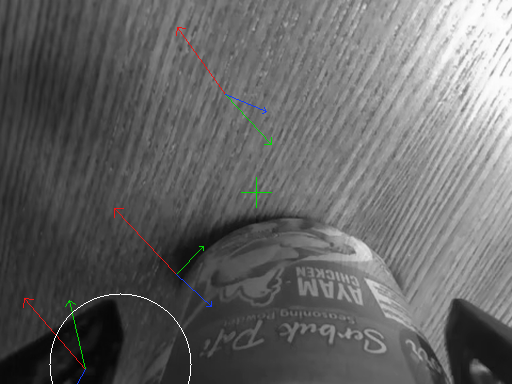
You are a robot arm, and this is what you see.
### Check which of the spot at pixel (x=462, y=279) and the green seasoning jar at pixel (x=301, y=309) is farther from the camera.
the spot at pixel (x=462, y=279)

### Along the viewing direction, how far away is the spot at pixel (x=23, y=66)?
approximately 90 mm

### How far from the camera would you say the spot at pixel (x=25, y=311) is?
approximately 117 mm

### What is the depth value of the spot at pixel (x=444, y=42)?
approximately 81 mm

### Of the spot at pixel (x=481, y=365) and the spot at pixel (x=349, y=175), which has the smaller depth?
the spot at pixel (x=481, y=365)

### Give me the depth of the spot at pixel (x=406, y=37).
approximately 81 mm

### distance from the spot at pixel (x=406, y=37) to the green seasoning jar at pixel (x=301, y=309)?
approximately 69 mm

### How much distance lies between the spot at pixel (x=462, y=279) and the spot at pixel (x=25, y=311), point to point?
approximately 140 mm

